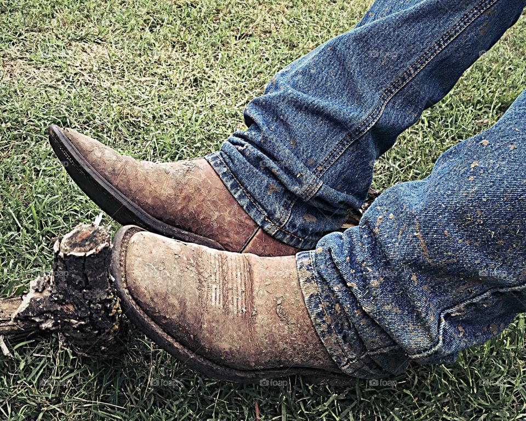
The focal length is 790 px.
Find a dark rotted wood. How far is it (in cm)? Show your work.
Position in the image: (74, 297)
Edge pixels: (68, 343), (87, 225)
Size in the image = sqrt((87 - 68)^2 + (343 - 225)^2) = 120 px
Actual size ≈ 11.0 cm
Distance = focal length * actual size / size in the image = 790 * 11.0 / 120 = 72.4 cm
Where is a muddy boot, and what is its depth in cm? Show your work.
Position in the image: (163, 195)
Edge pixels: (51, 143), (294, 252)
Size in the image = sqrt((294 - 51)^2 + (252 - 143)^2) = 266 px
Actual size ≈ 27.5 cm
Distance = focal length * actual size / size in the image = 790 * 27.5 / 266 = 81.7 cm
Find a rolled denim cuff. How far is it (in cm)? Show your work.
Position in the image: (337, 324)
Edge pixels: (296, 255), (373, 377)
Size in the image = sqrt((373 - 296)^2 + (377 - 255)^2) = 144 px
Actual size ≈ 13.0 cm
Distance = focal length * actual size / size in the image = 790 * 13.0 / 144 = 71.3 cm
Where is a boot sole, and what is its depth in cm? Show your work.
Position in the image: (189, 354)
Edge pixels: (110, 270), (347, 385)
Size in the image = sqrt((347 - 110)^2 + (385 - 270)^2) = 263 px
Actual size ≈ 24.0 cm
Distance = focal length * actual size / size in the image = 790 * 24.0 / 263 = 72.1 cm
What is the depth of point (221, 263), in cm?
73.7
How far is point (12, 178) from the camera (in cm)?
95.2
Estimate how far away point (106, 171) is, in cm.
80.3
